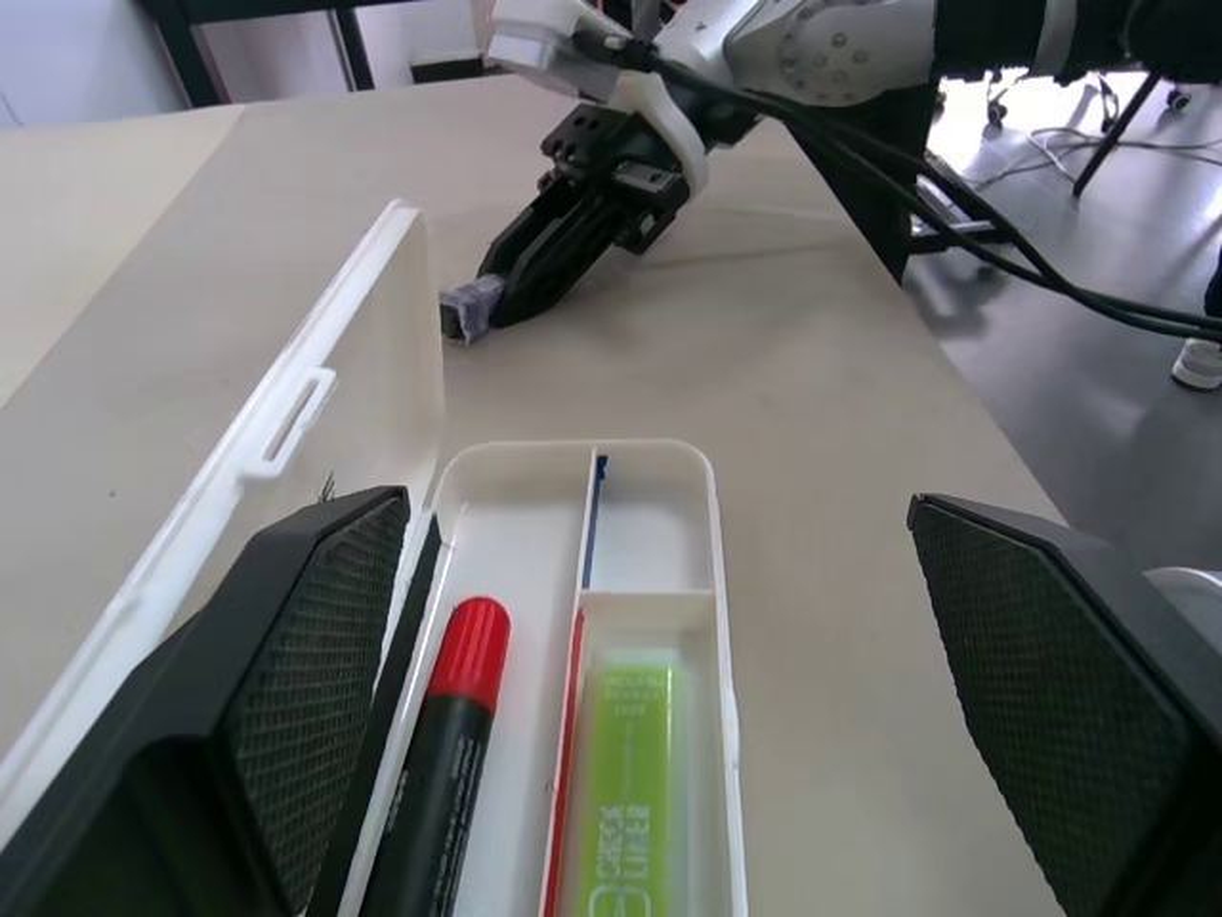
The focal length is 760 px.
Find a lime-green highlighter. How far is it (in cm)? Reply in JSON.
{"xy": [631, 870], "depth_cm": 13.9}
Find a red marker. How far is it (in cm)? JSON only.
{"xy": [417, 868], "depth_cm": 14.3}
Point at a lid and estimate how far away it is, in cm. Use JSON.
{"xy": [287, 453], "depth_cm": 10.1}
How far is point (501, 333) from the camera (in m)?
0.30
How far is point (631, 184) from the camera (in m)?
0.29
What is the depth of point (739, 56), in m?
0.30
